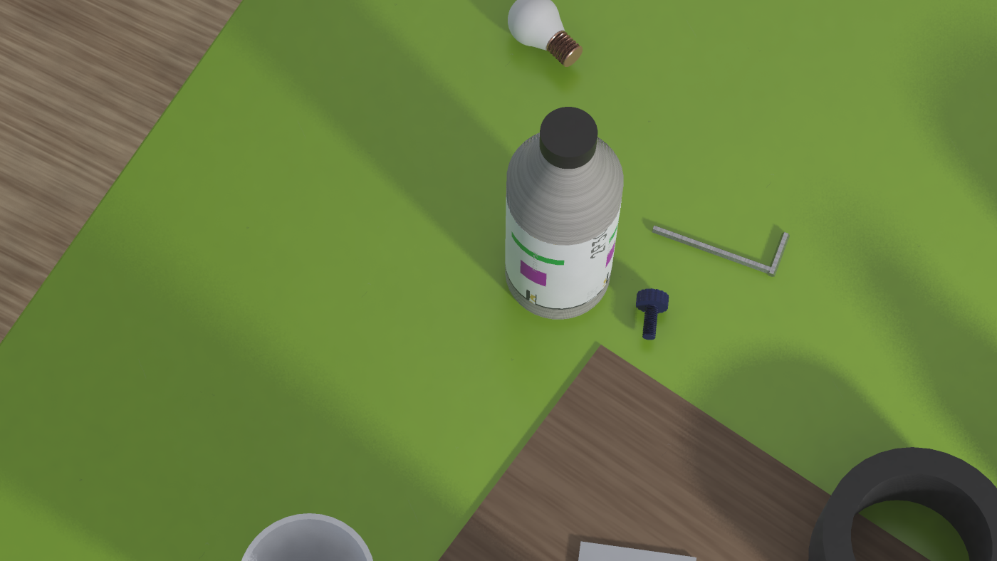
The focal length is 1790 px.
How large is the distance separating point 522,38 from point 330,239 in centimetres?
17.8

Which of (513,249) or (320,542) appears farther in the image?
(513,249)

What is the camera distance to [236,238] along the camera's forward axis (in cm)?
109.4

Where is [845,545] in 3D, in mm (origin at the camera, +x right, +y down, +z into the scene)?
(187, 143, 964)

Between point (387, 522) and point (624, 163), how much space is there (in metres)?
0.27

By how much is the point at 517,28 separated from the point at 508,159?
8.4cm

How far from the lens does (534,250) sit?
1.00 metres

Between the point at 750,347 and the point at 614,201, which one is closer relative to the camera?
the point at 614,201

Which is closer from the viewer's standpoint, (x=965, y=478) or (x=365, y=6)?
(x=965, y=478)

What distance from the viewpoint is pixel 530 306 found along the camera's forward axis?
1.07 m

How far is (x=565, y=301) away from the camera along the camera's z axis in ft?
3.44

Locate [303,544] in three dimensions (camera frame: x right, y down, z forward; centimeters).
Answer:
(-10.2, 13.8, 93.7)

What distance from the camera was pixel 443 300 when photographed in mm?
1078

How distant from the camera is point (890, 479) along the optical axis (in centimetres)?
98.3

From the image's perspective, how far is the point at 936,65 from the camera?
3.761ft

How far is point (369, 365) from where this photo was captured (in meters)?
1.06

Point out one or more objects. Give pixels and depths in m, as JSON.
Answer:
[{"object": "bolt", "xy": [651, 308], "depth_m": 1.061}, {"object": "bottle", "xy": [562, 216], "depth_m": 0.958}]

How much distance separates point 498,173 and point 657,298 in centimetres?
13.4
